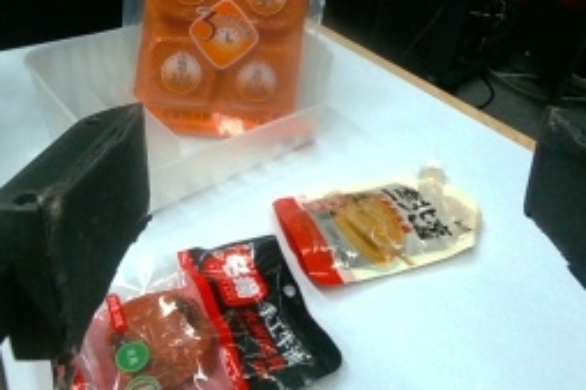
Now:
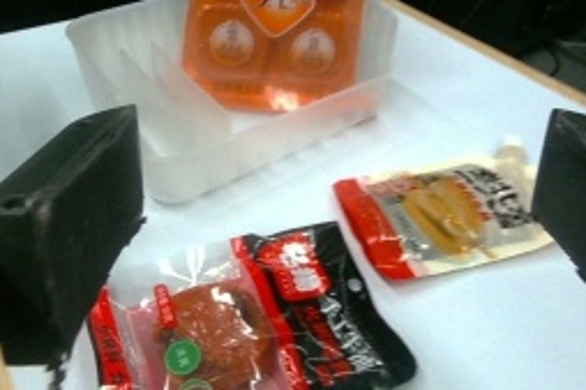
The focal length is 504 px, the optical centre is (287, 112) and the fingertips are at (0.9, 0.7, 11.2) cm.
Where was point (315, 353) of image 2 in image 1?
[252, 351]
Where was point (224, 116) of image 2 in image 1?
[174, 140]
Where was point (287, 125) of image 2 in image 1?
[231, 149]
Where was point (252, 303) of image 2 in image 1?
[197, 308]
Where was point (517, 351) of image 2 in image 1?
[429, 345]
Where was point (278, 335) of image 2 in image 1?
[219, 336]
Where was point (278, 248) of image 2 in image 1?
[221, 259]
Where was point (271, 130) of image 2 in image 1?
[217, 153]
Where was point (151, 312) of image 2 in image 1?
[103, 319]
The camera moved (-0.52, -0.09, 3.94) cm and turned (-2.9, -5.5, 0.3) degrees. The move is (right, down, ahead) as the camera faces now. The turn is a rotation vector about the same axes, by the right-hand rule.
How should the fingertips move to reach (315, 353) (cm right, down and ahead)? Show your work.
Match in image 1: (252, 351)
Lens distortion: small
Without the rotation = (252, 351) rotated by (2.9, 5.5, -0.3) degrees = (302, 320)
Parallax in y = 320 - 353 = -33 px
Pixels from centre = 320 - 112 = 208 px
Depth = (focal length * move down - pixels from centre * move ahead) / parallax = (504 * (-0.09) - 208 * 3.94) / (-33) = (-45.36 - 819.52) / (-33) = -864.88 / (-33) = 26.2 cm
Right of the camera = (x - centre x) * depth / focal length = (315 - 287) * 26.2 / 504 = 1.5 cm
Down from the camera = (y - centre y) * depth / focal length = (353 - 112) * 26.2 / 504 = 12.5 cm
Offset = (right, down, depth) - fingertips = (1.5, 12.5, 26.2) - (0.9, 0.7, 11.2) = (0.6, 11.8, 15.0) cm
Between the fingers? no
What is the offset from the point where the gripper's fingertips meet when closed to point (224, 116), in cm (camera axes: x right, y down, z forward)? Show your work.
Match in image 1: (174, 140)
Lens distortion: small
Without the rotation = (174, 140) rotated by (2.9, 5.5, -0.3) degrees = (224, 115)
Parallax in y = 115 - 116 = -1 px, too small to triangulate
Depth by eye ~ 33.8 cm
Right of the camera = (x - centre x) * depth / focal length = (224 - 287) * 33.8 / 504 = -4.2 cm
Down from the camera = (y - centre y) * depth / focal length = (116 - 112) * 33.8 / 504 = 0.3 cm
Offset = (right, down, depth) - fingertips = (-4.2, 0.3, 33.8) - (0.9, 0.7, 11.2) = (-5.1, -0.4, 22.6) cm
Between the fingers? no
